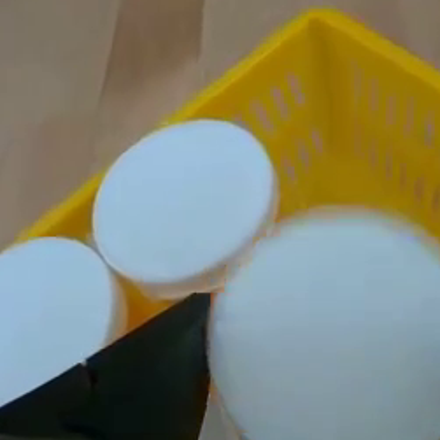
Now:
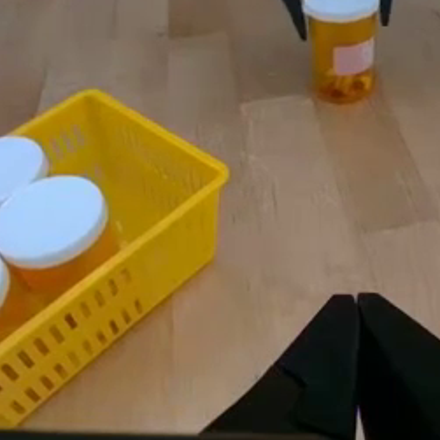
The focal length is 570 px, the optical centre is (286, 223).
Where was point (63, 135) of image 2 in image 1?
[274, 91]
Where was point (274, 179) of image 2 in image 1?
out of view
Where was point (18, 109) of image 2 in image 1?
[174, 23]
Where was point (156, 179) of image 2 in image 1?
[436, 171]
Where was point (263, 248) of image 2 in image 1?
out of view
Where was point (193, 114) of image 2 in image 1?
out of view
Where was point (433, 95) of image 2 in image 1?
out of view
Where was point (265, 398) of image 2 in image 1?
on the gripper
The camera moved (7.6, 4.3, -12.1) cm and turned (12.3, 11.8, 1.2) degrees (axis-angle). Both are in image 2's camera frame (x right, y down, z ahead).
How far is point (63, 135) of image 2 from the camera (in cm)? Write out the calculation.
Match in image 1: (274, 91)
Lens distortion: small
Without the rotation = (274, 91) rotated by (-12.3, -11.8, -1.2) degrees = (154, 216)
Parallax in x = 154 - 63 = 91 px
Pixels from centre = 154 - 286 = -132 px
Depth = (focal length · move right - pixels from centre · move ahead) / parallax = (570 · 7.6 - (-132) · (-12.1)) / 91 = (4332 - 1597.2) / 91 = 2734.8 / 91 = 30.1 cm
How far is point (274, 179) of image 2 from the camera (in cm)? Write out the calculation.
Match in image 1: out of view, so can't triangulate
Depth ≈ 32.3 cm
